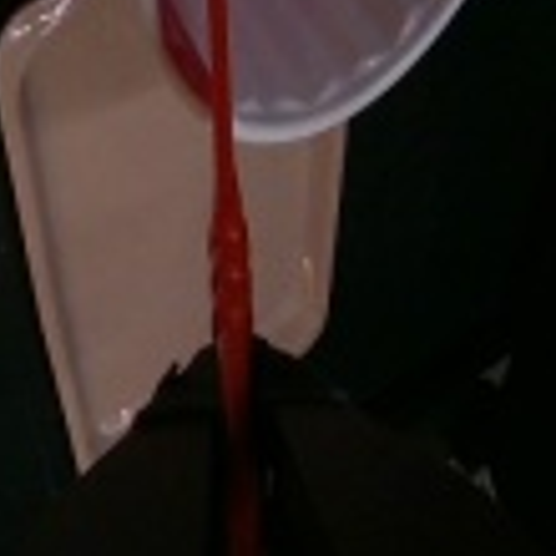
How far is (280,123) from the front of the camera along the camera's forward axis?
0.193 metres

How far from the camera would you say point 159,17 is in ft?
0.515

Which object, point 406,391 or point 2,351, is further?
point 406,391

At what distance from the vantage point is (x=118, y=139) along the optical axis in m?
0.310

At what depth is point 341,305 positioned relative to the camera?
47.3 cm

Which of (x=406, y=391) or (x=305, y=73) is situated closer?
(x=305, y=73)

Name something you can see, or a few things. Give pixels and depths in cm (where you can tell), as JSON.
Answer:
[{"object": "red knife", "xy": [235, 305]}, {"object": "pink tray", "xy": [123, 179], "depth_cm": 32.2}]

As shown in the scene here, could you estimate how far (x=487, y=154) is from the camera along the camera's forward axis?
0.487m

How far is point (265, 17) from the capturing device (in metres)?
0.209

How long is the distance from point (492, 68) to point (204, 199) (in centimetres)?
18.2

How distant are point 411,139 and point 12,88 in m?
0.232

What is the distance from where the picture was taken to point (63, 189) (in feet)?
1.005

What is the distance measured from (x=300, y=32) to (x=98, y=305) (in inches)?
6.97

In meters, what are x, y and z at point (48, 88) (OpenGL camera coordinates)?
(-0.083, 0.051, -0.279)

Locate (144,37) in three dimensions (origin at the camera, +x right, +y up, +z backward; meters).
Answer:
(-0.050, 0.067, -0.292)

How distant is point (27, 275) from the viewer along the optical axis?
1.047 ft

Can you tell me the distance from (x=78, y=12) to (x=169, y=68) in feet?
0.403

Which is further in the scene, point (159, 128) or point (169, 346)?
point (169, 346)
